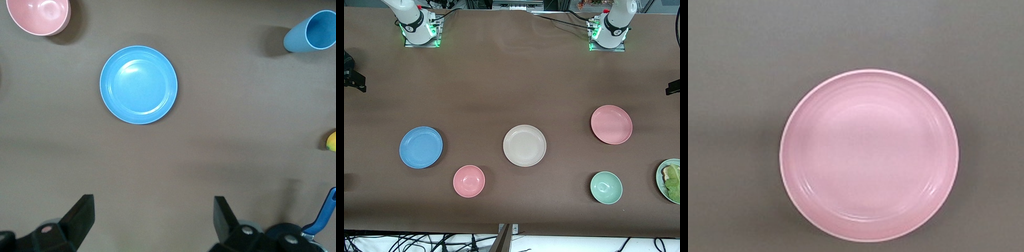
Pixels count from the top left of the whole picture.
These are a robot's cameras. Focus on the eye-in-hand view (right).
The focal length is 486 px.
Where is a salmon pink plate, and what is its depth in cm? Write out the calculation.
Pixel: (869, 154)
Edge pixels: (779, 156), (959, 156)
Size in the image = 959 − 779 = 180 px
Real size ≈ 20.0 cm
Depth = focal length × real size ÷ size in the image = 486 × 20.0 ÷ 180 = 54.0 cm
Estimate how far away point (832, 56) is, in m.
0.524
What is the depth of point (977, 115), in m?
0.547
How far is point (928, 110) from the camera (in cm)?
53.1
